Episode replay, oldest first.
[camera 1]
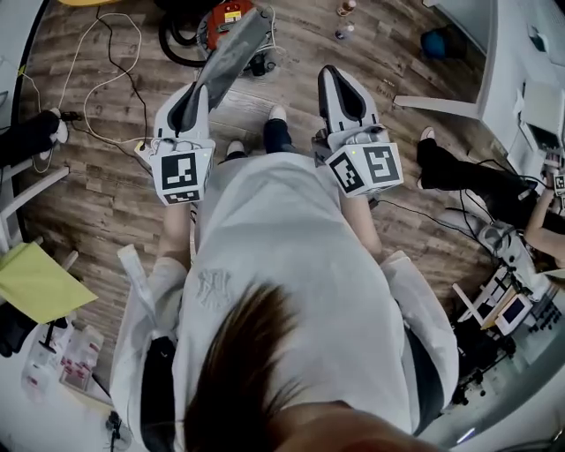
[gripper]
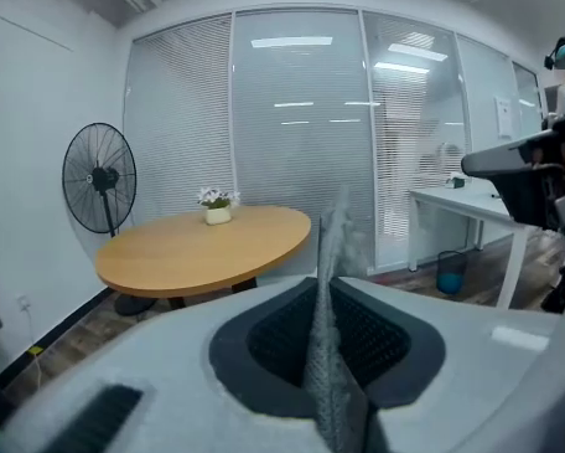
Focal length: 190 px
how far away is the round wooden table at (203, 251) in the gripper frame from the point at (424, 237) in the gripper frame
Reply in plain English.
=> I get 172.8 centimeters.
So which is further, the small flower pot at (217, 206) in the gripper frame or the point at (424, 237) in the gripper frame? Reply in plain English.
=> The point at (424, 237) in the gripper frame is the more distant one.
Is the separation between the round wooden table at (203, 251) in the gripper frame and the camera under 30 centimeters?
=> no
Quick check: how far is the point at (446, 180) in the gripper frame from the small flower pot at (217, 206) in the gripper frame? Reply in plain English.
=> 172.0 centimeters
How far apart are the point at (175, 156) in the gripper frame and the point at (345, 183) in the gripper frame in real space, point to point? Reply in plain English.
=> Straight line: 137.3 centimeters.
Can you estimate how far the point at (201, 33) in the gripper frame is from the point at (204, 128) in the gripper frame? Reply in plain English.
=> Around 86.0 centimeters.
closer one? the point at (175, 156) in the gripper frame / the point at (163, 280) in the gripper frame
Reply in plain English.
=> the point at (163, 280) in the gripper frame
